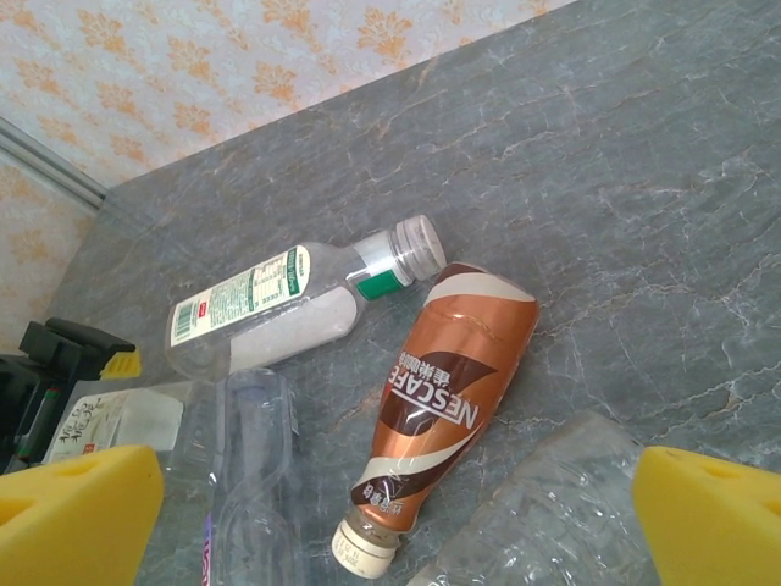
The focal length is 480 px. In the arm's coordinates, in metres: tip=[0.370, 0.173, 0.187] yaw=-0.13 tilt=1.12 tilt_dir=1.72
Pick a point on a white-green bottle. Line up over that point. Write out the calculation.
White-green bottle: pixel (299, 299)
Where the gripper would land: (549, 533)
Error right in the image: about -0.132 m
Error up in the image: about 0.142 m
Image right, in the arm's axes = (cos(yaw), sin(yaw)) = (cos(-0.13), sin(-0.13)) = (0.992, -0.130)
Image up, in the arm's axes = (-sin(yaw), cos(yaw)) = (0.130, 0.992)
Move = error right * image right + error up * image up = -0.132 * (0.992, -0.130) + 0.142 * (0.130, 0.992) = (-0.112, 0.158) m
Goal = tip + move = (0.370, 0.173) + (-0.112, 0.158) = (0.258, 0.331) m
Length of the move = sqrt((-0.112)^2 + 0.158^2) = 0.194 m
Already lined up (within 0.02 m)? 0.194 >= 0.02, so no
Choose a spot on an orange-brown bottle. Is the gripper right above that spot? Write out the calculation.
Orange-brown bottle: pixel (454, 369)
Where the gripper would land: (549, 533)
Error right in the image: about -0.033 m
Error up in the image: about 0.073 m
Image right, in the arm's axes = (cos(yaw), sin(yaw)) = (cos(-0.13), sin(-0.13)) = (0.992, -0.130)
Image up, in the arm's axes = (-sin(yaw), cos(yaw)) = (0.130, 0.992)
Move = error right * image right + error up * image up = -0.033 * (0.992, -0.130) + 0.073 * (0.130, 0.992) = (-0.023, 0.077) m
Goal = tip + move = (0.370, 0.173) + (-0.023, 0.077) = (0.347, 0.250) m
Length of the move = sqrt((-0.023)^2 + 0.077^2) = 0.080 m
Lined up (within 0.02 m)? 0.080 >= 0.02, so no
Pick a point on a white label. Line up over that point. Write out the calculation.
White label: pixel (275, 281)
Where the gripper would land: (549, 533)
Error right in the image: about -0.149 m
Error up in the image: about 0.158 m
Image right, in the arm's axes = (cos(yaw), sin(yaw)) = (cos(-0.13), sin(-0.13)) = (0.992, -0.130)
Image up, in the arm's axes = (-sin(yaw), cos(yaw)) = (0.130, 0.992)
Move = error right * image right + error up * image up = -0.149 * (0.992, -0.130) + 0.158 * (0.130, 0.992) = (-0.127, 0.176) m
Goal = tip + move = (0.370, 0.173) + (-0.127, 0.176) = (0.243, 0.349) m
Length of the move = sqrt((-0.127)^2 + 0.176^2) = 0.217 m
Already lined up (within 0.02 m)? 0.217 >= 0.02, so no
